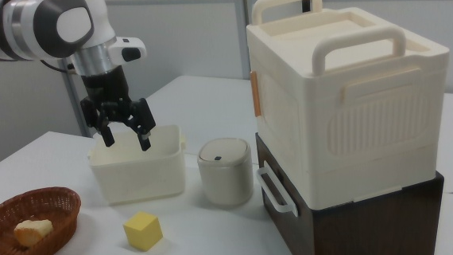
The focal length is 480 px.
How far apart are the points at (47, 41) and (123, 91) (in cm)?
18.7
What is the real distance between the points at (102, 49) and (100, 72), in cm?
4.6
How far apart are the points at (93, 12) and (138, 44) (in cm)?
9.4
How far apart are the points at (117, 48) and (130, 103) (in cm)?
10.2
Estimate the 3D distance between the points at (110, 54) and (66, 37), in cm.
10.9
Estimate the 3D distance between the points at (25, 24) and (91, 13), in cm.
11.7
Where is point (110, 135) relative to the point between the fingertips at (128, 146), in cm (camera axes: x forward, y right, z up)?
1.5, -3.9, 2.2
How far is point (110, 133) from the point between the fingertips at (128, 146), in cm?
4.9
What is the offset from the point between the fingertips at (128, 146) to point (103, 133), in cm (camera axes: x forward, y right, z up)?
-0.4, -4.8, 2.5
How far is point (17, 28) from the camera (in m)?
0.714
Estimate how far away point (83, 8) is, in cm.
75.1
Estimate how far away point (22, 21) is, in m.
0.708
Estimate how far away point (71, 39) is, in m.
0.736
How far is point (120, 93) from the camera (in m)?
0.877
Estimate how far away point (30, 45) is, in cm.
72.1
